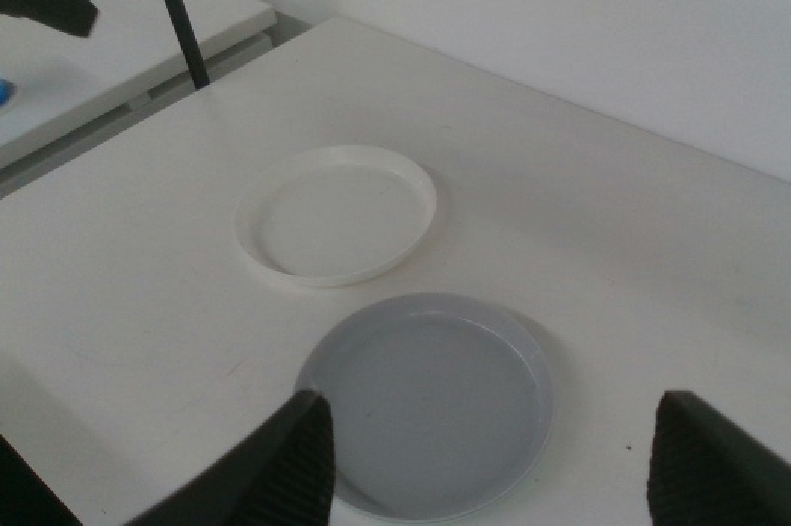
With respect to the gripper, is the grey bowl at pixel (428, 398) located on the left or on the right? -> Left
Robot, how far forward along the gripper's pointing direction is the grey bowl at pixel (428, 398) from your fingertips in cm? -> 32.8 centimeters
